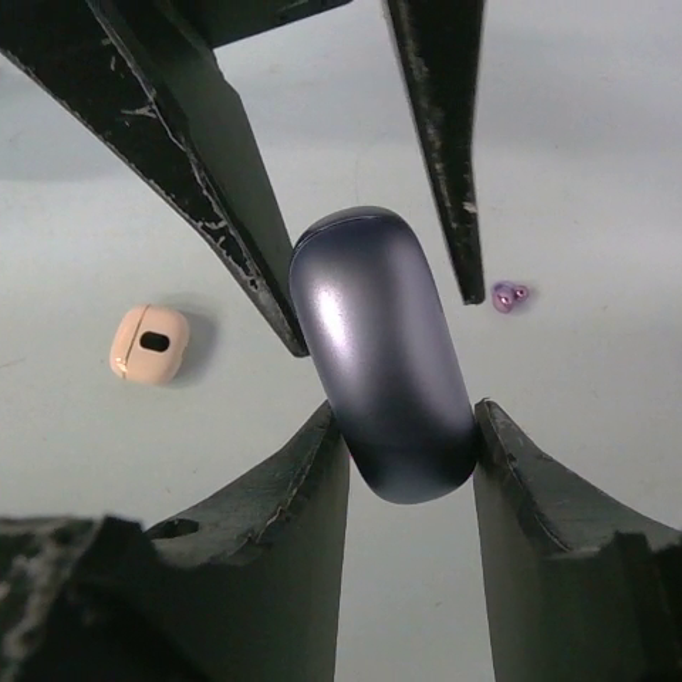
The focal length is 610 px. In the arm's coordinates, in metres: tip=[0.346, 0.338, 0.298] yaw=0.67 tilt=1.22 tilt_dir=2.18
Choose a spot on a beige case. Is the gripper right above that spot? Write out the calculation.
Beige case: pixel (148, 347)
Spot straight below the gripper: (413, 413)
Error right in the image ≈ -0.133 m
Error up in the image ≈ 0.094 m
Image right, in the arm's axes = (cos(yaw), sin(yaw)) = (cos(0.67), sin(0.67)) = (0.784, 0.621)
Image up, in the arm's axes = (-sin(yaw), cos(yaw)) = (-0.621, 0.784)
Move = error right × image right + error up × image up = -0.133 × (0.784, 0.621) + 0.094 × (-0.621, 0.784) = (-0.163, -0.009) m
Goal = tip + move = (0.346, 0.338) + (-0.163, -0.009) = (0.183, 0.329) m
Length of the move = √((-0.163)² + (-0.009)²) = 0.163 m
Lined up (within 0.02 m)? 0.163 ≥ 0.02, so no
